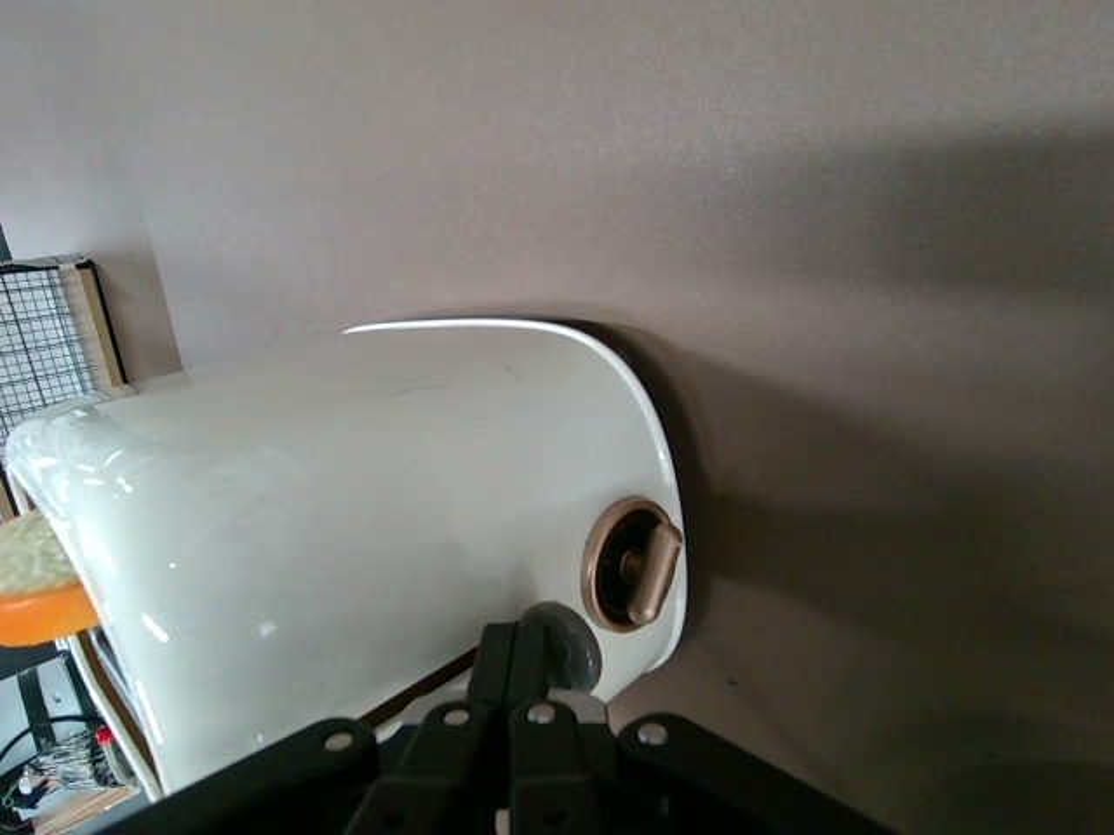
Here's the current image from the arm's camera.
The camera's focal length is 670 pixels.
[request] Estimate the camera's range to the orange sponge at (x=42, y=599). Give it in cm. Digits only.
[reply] 17.3
